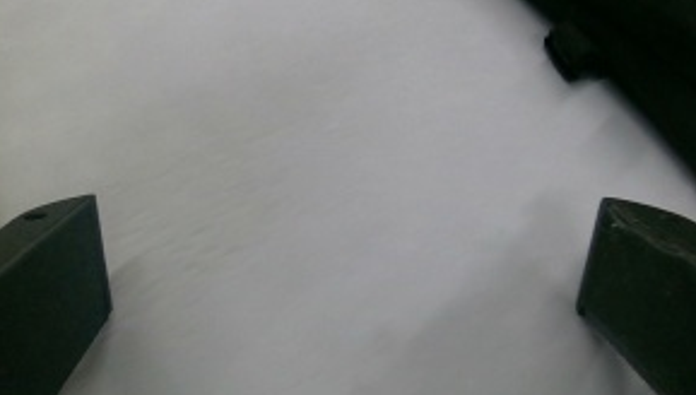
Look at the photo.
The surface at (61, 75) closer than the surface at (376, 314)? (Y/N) N
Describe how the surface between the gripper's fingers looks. It looks pale and mostly plain, with faint, blurry creases or streaks and soft shadows.
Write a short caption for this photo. Gripper over a pale surface
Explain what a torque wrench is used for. A torque wrench is used to tighten a bolt or nut to a set torque.
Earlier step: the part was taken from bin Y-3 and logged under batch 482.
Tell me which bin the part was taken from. Bin Y-3
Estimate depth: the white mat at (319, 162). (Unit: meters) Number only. 0.114
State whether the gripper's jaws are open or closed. The jaws are open, with a wide gap between them.
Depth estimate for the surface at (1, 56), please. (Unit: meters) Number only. 0.124
